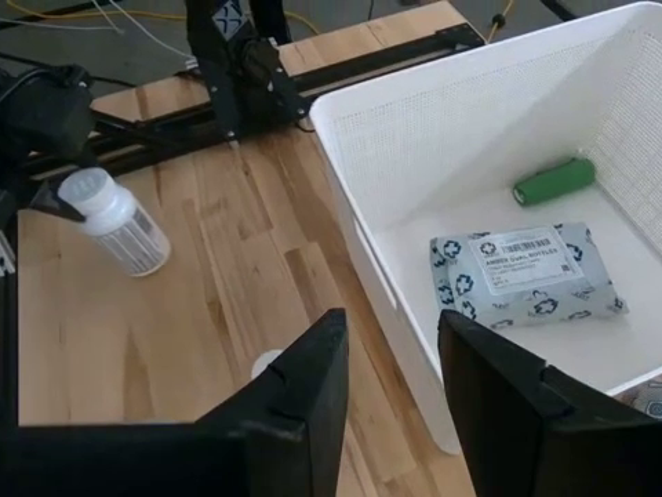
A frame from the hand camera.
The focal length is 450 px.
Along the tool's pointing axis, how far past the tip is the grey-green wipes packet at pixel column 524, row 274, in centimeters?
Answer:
33.4 centimeters.
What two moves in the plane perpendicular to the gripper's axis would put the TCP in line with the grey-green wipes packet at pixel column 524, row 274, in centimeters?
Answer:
Shift 16.5 centimeters to the right and 13.4 centimeters down.
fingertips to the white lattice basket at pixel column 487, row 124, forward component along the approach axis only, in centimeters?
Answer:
Approx. 39.9 centimeters.
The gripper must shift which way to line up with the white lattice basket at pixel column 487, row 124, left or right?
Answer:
Right, judging by the image.
